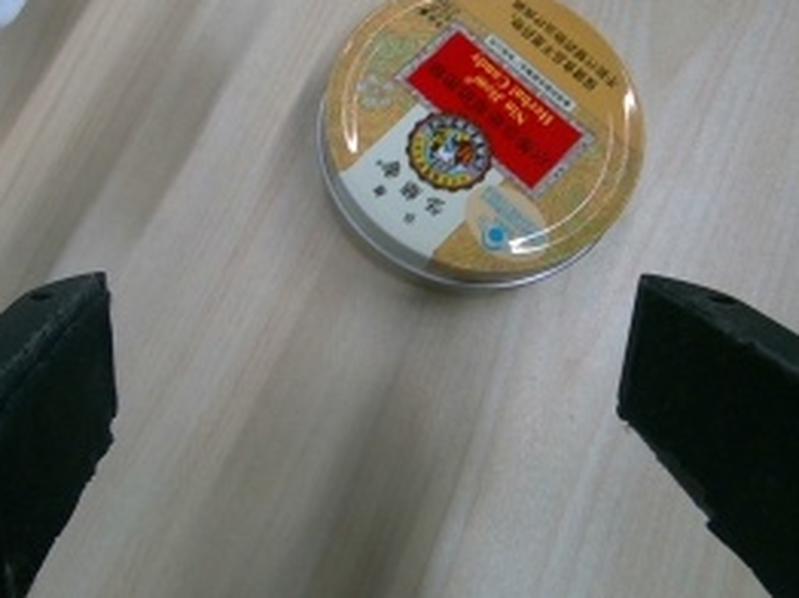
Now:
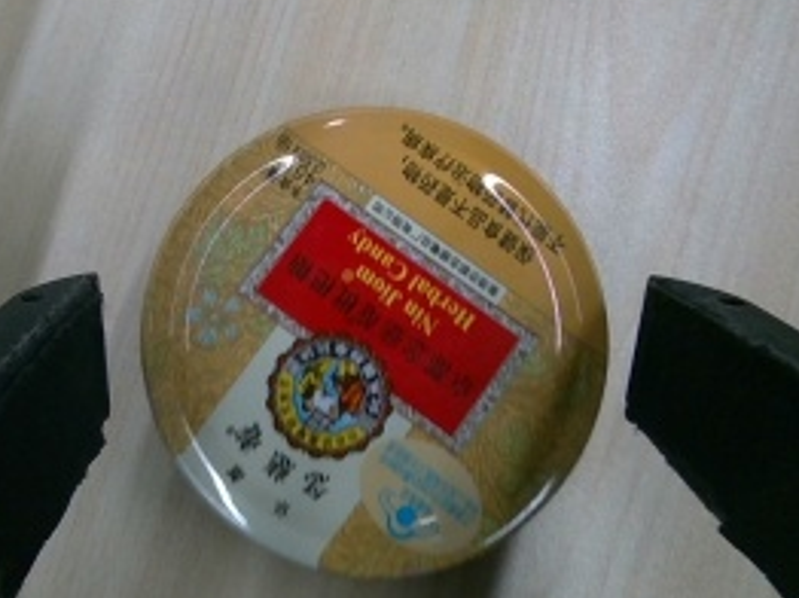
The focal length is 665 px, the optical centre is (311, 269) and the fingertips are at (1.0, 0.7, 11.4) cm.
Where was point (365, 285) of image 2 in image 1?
[479, 87]
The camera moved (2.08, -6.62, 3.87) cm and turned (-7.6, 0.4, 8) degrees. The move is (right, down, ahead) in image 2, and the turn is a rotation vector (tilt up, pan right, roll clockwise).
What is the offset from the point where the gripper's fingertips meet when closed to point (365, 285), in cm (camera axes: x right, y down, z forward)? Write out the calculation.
Same point in image 1: (479, 87)
Lens distortion: small
Corrected for the turn = (479, 87) rotated by (7.6, -0.4, -8) degrees = (448, -34)
Parallax in y = -34 - 285 = -319 px
Pixels from centre = -34 - 269 = -303 px
Depth = (focal length * move down - pixels from centre * move ahead) / parallax = (665 * (-6.62) - (-303) * 3.87) / (-319) = (-4402.3 - (-1172.61)) / (-319) = -3229.69 / (-319) = 10.1 cm
Right of the camera = (x - centre x) * depth / focal length = (365 - 311) * 10.1 / 665 = 0.8 cm
Down from the camera = (y - centre y) * depth / focal length = (285 - 269) * 10.1 / 665 = 0.2 cm
From the fingertips = (right, down, depth) - fingertips = (0.8, 0.2, 10.1) - (1.0, 0.7, 11.4) = (-0.2, -0.5, -1.3) cm
Between the fingers? yes
